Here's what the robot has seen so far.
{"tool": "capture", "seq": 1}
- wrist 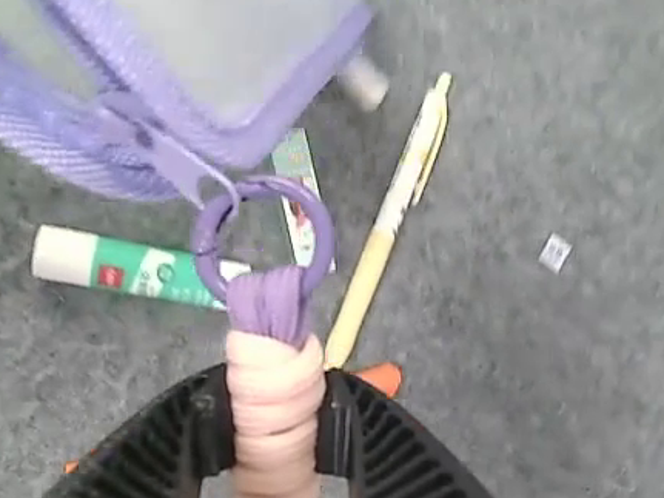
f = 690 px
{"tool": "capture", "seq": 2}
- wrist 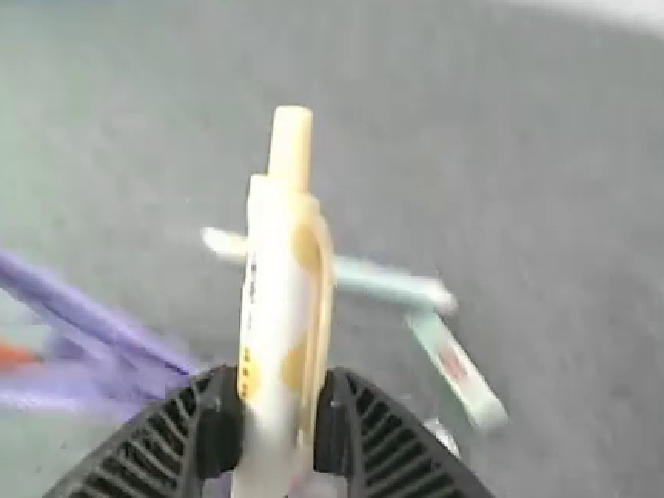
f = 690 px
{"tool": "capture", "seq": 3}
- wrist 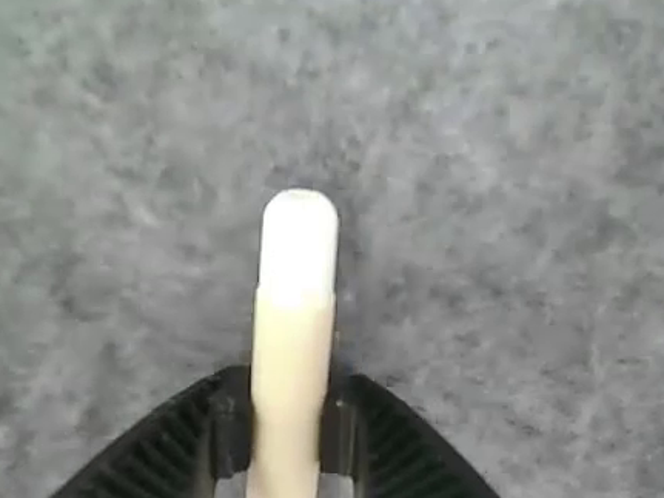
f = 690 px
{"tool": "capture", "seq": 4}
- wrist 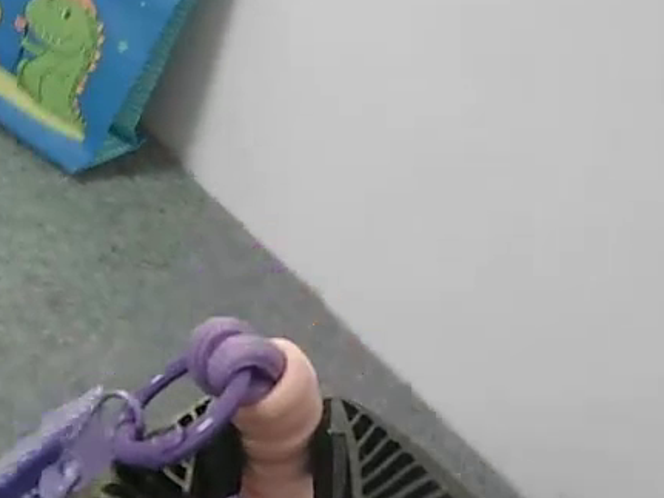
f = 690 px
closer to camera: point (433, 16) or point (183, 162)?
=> Point (433, 16)
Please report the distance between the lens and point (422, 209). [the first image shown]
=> About 32.4cm
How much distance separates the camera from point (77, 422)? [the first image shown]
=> About 27.7cm
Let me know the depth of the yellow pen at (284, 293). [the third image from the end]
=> About 12.6cm
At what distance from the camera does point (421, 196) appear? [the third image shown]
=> About 11.3cm
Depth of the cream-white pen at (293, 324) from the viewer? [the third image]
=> About 11.6cm
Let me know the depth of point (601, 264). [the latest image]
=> About 44.7cm
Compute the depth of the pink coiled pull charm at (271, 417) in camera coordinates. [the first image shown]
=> About 13.3cm
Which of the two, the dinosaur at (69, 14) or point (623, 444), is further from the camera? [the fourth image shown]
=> The dinosaur at (69, 14)
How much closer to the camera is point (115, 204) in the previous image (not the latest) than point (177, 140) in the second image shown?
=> 36.4cm
